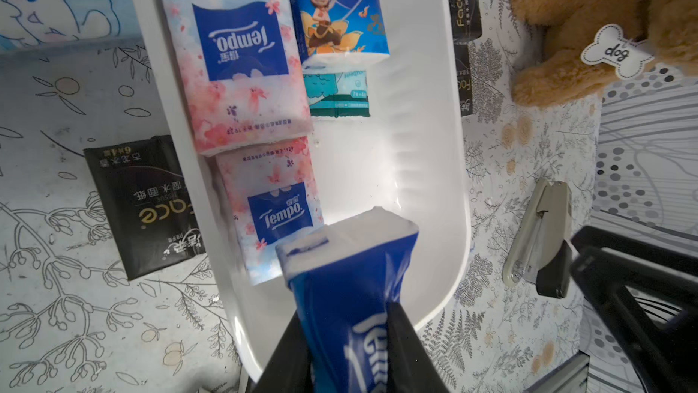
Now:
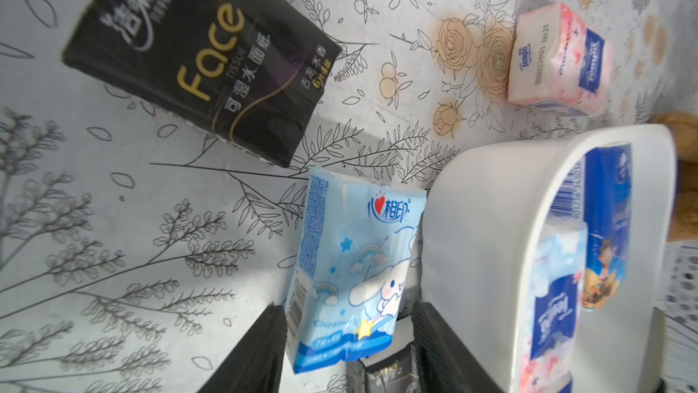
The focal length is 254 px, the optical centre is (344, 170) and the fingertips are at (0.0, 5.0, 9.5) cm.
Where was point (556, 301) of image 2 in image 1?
[249, 29]
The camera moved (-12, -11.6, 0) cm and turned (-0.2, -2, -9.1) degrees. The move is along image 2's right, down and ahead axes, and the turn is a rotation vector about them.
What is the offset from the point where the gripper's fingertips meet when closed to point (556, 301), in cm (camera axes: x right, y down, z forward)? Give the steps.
Same point in image 1: (249, 29)
Lens distortion: small
Corrected for the turn = (249, 29) rotated by (0.2, 2, 9.1) degrees = (282, 17)
Disparity in y = 17 - 301 = -284 px
Pixels from centre = 17 - 170 = -153 px
Depth = (focal length * move down - pixels from centre * move ahead) / disparity = (254 * (-11.6) - (-153) * 0) / (-284) = (-2946.4 - 0) / (-284) = -2946.4 / (-284) = 10.4 cm
Right of the camera ~ 8.7 cm
Down from the camera ~ 5.0 cm
Offset = (right, down, depth) - fingertips = (8.7, 5.0, 10.4) - (0.0, 5.0, 9.5) = (8.7, 0.0, 0.9) cm
Would closing now pinch that exact spot? no
